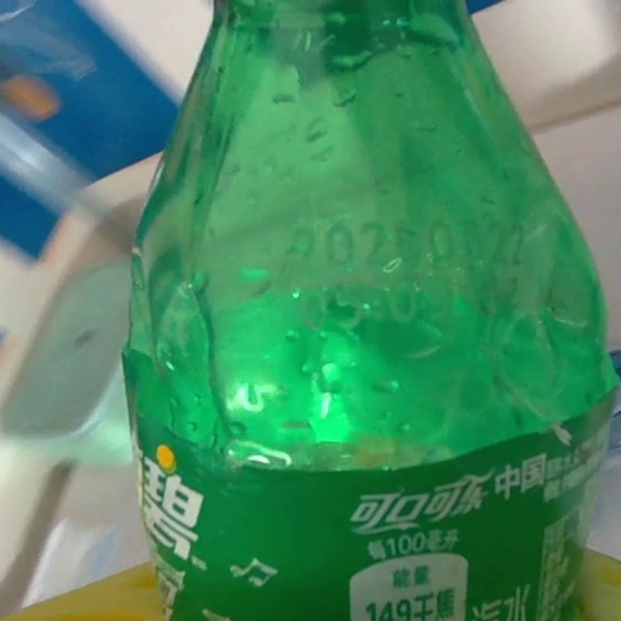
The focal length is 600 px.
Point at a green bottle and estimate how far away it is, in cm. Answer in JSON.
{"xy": [371, 379], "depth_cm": 6.0}
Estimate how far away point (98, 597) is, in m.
0.07
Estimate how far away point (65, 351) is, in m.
0.75
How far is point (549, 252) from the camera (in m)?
0.07
